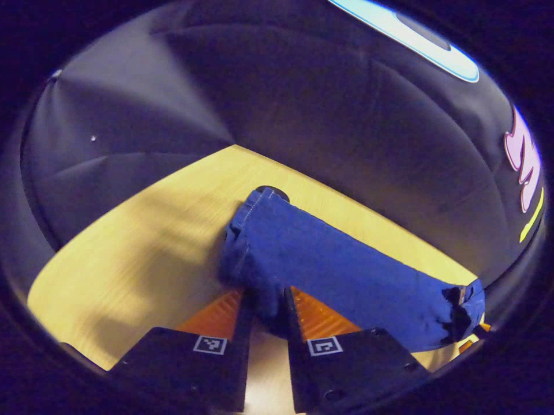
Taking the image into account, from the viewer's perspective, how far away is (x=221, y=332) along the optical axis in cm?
7.0

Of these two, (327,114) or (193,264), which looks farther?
(327,114)

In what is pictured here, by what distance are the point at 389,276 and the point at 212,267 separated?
22.8 cm

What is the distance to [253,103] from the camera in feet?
0.840

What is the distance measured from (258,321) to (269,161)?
326 mm

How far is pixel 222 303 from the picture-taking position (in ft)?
0.337

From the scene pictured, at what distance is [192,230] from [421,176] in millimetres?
373

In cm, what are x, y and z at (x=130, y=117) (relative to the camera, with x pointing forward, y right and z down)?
(22.9, -28.0, -20.1)

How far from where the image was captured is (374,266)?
0.214 m

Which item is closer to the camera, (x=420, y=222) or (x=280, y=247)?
(x=280, y=247)

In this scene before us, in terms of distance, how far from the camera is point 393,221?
14.47 inches

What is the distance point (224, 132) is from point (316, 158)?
183 mm

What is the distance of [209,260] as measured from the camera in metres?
0.172

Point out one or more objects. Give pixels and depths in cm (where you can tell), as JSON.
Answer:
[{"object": "jeans", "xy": [327, 271], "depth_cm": 18.8}, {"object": "wooden table", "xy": [142, 253]}]

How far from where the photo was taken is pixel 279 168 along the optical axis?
0.358m

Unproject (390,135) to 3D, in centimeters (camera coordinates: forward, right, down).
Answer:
(22.6, 17.6, -12.6)

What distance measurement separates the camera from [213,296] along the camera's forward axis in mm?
144

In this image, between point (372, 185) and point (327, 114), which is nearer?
point (327, 114)
